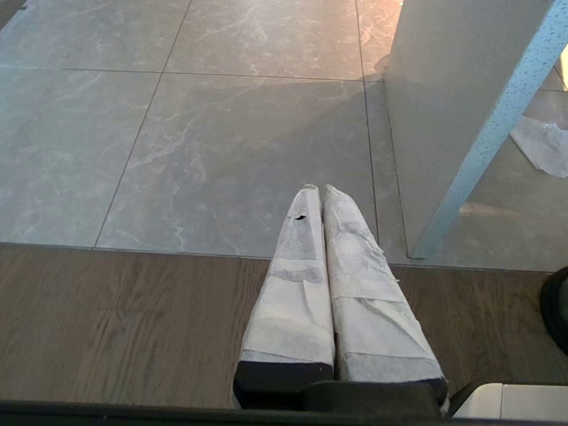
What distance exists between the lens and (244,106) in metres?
1.140

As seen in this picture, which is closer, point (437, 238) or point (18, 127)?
point (437, 238)

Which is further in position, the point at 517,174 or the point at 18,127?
the point at 18,127

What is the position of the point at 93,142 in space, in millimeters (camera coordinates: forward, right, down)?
(1038, -519, -192)

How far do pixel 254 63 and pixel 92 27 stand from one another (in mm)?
646

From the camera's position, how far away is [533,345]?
72.7 cm

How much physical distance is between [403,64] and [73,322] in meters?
0.972

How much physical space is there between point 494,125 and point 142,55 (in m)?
1.172

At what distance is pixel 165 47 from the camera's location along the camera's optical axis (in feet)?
4.350

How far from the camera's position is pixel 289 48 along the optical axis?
1.326 metres

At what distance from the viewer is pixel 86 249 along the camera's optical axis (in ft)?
2.746

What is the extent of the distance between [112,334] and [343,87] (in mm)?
940

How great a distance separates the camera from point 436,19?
0.744 metres

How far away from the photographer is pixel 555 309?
2.415ft

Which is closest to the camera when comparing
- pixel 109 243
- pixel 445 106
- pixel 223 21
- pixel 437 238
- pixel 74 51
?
pixel 445 106

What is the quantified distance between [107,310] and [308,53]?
1.022 metres

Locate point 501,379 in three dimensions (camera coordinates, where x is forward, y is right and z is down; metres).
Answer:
(0.687, 0.395, 0.303)

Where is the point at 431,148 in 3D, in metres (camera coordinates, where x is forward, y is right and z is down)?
(0.730, 0.279, -0.122)

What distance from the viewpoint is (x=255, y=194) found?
939 millimetres

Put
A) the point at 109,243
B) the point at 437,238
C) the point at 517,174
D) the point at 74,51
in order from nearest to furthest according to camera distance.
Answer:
the point at 437,238, the point at 109,243, the point at 517,174, the point at 74,51

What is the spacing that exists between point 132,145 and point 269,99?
421 mm

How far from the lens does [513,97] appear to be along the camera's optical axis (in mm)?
474

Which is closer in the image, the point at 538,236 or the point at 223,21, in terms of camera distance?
the point at 538,236
